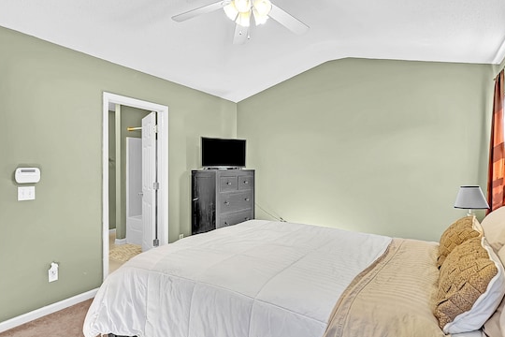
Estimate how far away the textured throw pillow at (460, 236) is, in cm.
188.2
